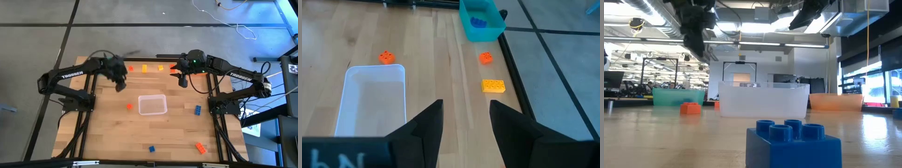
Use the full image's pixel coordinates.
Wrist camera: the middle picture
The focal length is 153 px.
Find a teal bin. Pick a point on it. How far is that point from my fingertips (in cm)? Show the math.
Where the fingertips would meet: pixel (466, 109), depth ≈ 10.9 cm
Teal bin: pixel (482, 19), depth ≈ 60.6 cm
Ahead = object depth − fingertip depth = 60.6 − 10.9 = 49.7 cm
Right of the fingertips ≈ 11.2 cm
Down from the fingertips ≈ -27.4 cm
Straight-line distance = √(ahead² + right² + down²) = √(49.7² + 11.2² + (-27.4)²) = 57.8 cm
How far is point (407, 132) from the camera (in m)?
0.064
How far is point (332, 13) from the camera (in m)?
0.502
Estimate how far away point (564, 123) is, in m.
1.350
